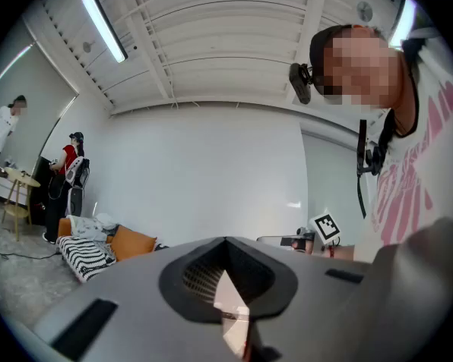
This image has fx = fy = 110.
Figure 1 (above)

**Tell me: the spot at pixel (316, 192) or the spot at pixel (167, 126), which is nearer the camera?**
Between the spot at pixel (167, 126) and the spot at pixel (316, 192), the nearer to the camera turns out to be the spot at pixel (316, 192).

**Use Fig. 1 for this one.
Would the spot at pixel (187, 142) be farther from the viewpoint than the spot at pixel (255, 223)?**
Yep.

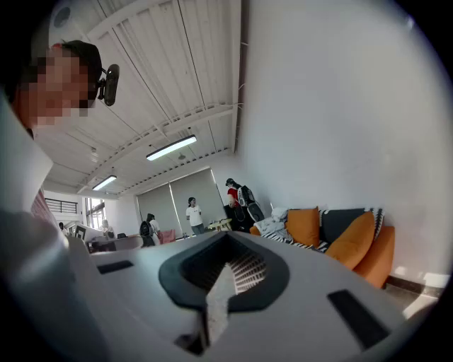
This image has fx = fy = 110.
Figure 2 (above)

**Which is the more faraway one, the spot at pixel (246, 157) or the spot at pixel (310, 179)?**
Between the spot at pixel (246, 157) and the spot at pixel (310, 179), the more distant from the lens is the spot at pixel (246, 157).

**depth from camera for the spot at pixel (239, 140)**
The spot at pixel (239, 140) lies at roughly 9.4 feet from the camera.

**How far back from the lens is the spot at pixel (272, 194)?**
The distance from the camera to the spot at pixel (272, 194) is 6.4 feet.

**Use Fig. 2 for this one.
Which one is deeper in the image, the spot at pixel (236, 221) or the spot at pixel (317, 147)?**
Out of the spot at pixel (317, 147) and the spot at pixel (236, 221), the one further from the camera is the spot at pixel (236, 221).

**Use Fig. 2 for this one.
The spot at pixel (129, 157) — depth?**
The spot at pixel (129, 157) has a depth from the camera of 6.8 feet.

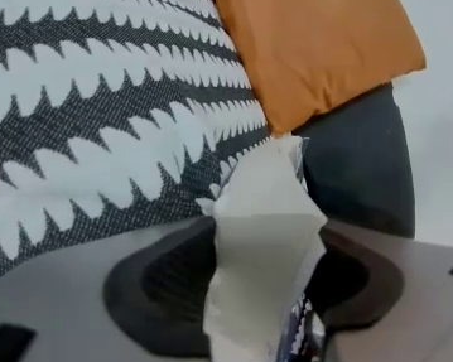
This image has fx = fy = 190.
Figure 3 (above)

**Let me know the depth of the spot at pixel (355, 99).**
From where the picture was taken, the spot at pixel (355, 99) is about 1.1 feet away.

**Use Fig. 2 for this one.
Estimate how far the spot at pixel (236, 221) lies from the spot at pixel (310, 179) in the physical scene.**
The segment joining the spot at pixel (310, 179) and the spot at pixel (236, 221) has a length of 6.6 feet.

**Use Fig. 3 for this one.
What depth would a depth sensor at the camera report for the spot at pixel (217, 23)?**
From where the picture was taken, the spot at pixel (217, 23) is about 0.7 feet away.

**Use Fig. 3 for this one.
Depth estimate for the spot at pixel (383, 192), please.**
The distance from the camera to the spot at pixel (383, 192) is 1.3 feet.

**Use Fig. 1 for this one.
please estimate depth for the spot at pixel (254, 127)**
The camera sees the spot at pixel (254, 127) at a depth of 4.8 feet.

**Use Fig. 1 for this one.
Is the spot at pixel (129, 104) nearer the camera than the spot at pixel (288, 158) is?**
Nope.

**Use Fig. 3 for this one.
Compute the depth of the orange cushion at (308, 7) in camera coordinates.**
Measured from the camera, the orange cushion at (308, 7) is 0.6 feet away.

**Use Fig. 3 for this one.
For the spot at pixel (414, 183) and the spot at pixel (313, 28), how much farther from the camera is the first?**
The range offset of the spot at pixel (414, 183) beyond the spot at pixel (313, 28) is 0.6 feet.

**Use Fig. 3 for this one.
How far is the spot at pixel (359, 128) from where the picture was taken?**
Seen from the camera, the spot at pixel (359, 128) lies at a depth of 1.2 feet.

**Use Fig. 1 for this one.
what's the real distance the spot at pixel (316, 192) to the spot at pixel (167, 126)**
The spot at pixel (167, 126) lies at a distance from the spot at pixel (316, 192) of about 7.7 feet.

